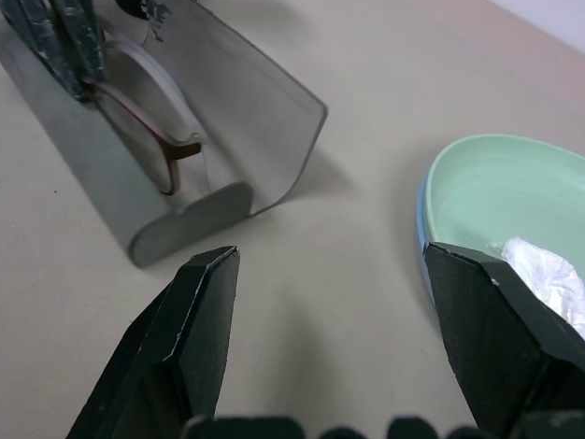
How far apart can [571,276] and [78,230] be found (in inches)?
9.11

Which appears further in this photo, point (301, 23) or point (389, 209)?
point (301, 23)

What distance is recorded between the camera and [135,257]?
141 millimetres

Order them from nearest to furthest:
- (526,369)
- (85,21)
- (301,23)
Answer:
(526,369)
(85,21)
(301,23)

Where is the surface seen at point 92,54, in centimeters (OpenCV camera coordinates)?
(-8.1, -6.7, 14.7)

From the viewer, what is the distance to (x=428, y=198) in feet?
0.56

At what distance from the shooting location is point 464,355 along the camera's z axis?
80mm

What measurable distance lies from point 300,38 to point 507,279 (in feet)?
0.91

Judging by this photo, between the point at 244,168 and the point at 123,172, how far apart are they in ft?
0.20

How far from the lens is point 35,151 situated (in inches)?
6.67

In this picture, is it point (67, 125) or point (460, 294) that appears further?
point (67, 125)

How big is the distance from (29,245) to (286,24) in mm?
258

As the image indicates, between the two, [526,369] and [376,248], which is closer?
[526,369]

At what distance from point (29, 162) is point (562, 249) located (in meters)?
0.29

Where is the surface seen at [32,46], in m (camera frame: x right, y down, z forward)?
(-0.111, -0.074, 0.154)

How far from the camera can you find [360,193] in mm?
210

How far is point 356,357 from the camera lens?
0.495 feet

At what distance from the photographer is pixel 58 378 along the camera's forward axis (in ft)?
0.39

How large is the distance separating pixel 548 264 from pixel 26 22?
0.26m

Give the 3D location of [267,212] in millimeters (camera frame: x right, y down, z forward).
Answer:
(-12, -3, 181)

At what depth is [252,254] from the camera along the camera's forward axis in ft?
0.55

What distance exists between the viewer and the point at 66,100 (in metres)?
0.16

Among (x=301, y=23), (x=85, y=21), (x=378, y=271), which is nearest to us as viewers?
(x=85, y=21)
